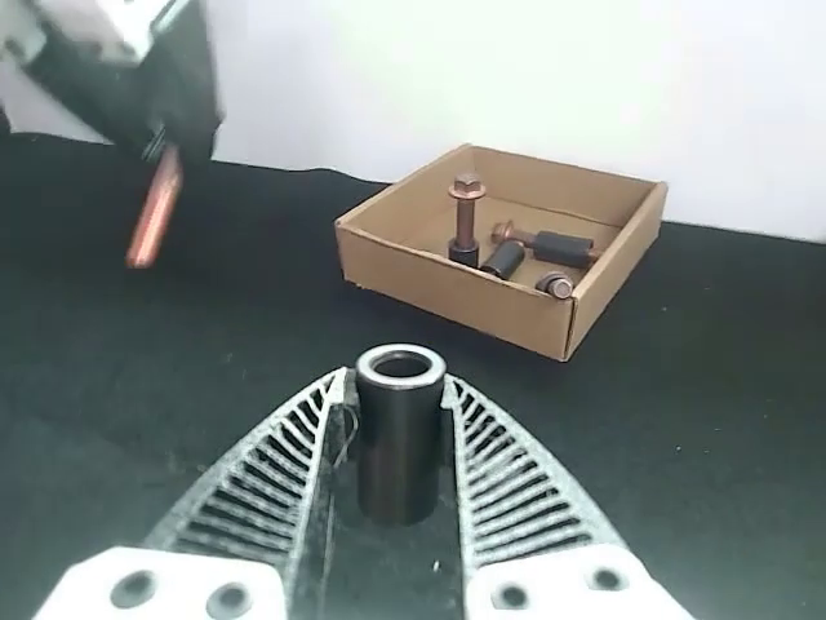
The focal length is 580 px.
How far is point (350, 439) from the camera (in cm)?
12.4
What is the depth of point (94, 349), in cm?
32.7
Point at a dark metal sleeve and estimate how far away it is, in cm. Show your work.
Location: (398, 433)
Edges: (400, 344), (400, 525)
Apparent span = 525 - 344 = 181 px
True span ≈ 4.0 cm
Distance from the camera = focal length * true span / apparent span = 580 * 4.0 / 181 = 12.8 cm
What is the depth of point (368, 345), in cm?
32.0
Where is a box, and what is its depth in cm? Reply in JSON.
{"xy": [510, 247], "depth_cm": 35.5}
